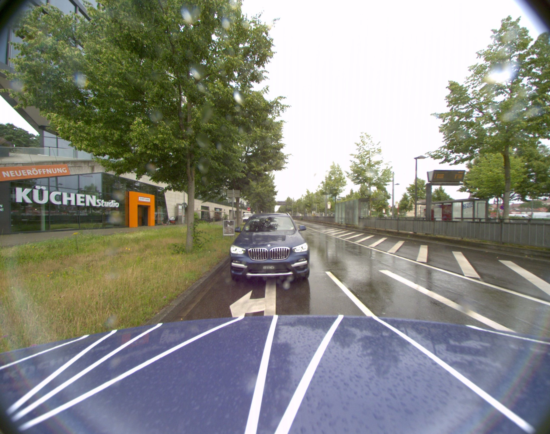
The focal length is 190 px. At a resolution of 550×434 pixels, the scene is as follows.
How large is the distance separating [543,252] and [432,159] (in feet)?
16.6

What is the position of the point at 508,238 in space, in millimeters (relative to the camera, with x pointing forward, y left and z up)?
(6707, -8055, -655)

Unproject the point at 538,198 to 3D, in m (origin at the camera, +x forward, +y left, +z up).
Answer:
(25.25, -34.29, 2.72)

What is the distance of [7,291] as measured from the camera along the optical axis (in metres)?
3.58

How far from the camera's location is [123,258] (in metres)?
6.69

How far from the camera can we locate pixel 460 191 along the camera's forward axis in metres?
30.4

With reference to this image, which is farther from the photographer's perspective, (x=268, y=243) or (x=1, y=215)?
(x=1, y=215)

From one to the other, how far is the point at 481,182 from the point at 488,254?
55.6 feet

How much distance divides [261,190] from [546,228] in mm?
30226

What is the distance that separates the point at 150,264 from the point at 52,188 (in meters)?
16.2

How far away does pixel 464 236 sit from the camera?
27.0 ft

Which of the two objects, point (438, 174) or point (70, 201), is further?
point (70, 201)

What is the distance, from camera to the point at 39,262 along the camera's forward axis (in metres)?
5.73

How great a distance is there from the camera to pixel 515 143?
6280mm

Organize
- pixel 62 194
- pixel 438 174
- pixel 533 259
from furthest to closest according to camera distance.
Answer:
pixel 62 194, pixel 438 174, pixel 533 259

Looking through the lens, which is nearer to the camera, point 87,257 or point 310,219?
point 87,257

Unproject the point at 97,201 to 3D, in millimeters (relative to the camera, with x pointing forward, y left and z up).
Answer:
(17538, 16226, 1632)

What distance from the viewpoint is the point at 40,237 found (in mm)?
12292

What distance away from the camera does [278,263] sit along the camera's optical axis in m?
4.05

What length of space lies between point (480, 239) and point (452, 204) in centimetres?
1919

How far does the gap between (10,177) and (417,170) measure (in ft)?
81.0

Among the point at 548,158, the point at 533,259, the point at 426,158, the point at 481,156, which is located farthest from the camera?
the point at 548,158

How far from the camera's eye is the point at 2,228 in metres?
11.8
